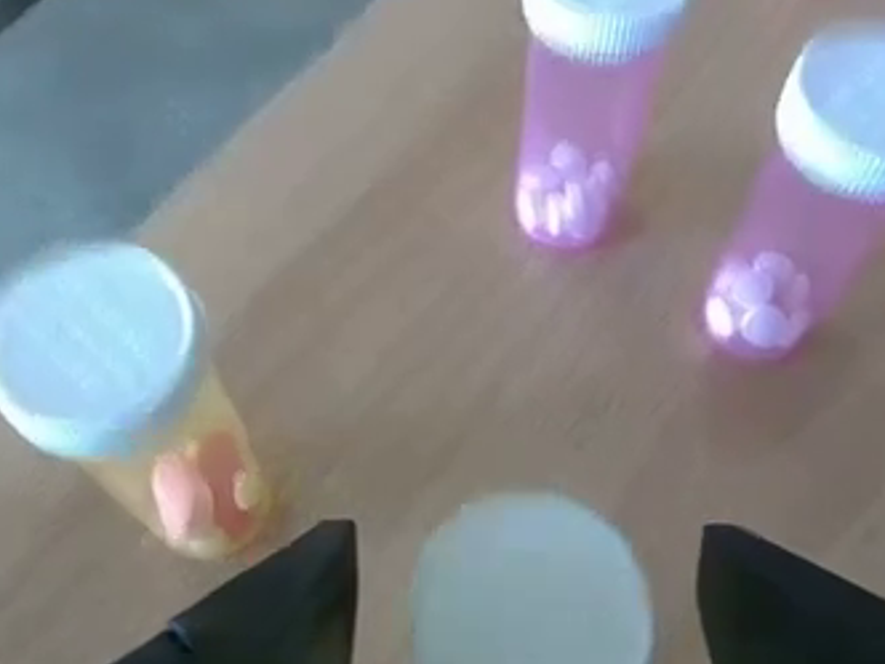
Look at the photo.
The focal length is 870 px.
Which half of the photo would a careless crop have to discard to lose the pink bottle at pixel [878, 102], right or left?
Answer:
Right.
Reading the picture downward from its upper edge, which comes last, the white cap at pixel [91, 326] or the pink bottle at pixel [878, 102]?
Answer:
The white cap.
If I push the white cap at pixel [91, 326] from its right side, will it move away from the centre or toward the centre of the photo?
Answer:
Away from the centre.
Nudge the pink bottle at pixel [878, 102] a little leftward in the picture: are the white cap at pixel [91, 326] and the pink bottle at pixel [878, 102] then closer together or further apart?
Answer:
Closer together.
